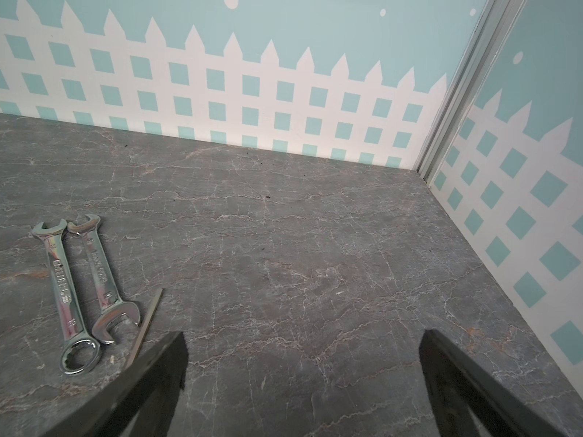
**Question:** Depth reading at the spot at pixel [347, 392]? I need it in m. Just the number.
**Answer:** 0.181

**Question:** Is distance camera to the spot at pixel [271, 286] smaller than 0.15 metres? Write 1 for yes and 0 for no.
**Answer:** 0

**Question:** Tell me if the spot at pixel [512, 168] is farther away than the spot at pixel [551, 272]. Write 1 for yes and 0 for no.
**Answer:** 1

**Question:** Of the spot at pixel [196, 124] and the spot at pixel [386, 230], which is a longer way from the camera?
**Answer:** spot at pixel [196, 124]

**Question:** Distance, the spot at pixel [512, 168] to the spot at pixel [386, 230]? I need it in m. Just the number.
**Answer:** 0.192

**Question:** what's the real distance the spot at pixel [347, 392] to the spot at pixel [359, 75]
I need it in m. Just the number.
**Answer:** 0.426

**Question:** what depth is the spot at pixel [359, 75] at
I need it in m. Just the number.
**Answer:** 0.410

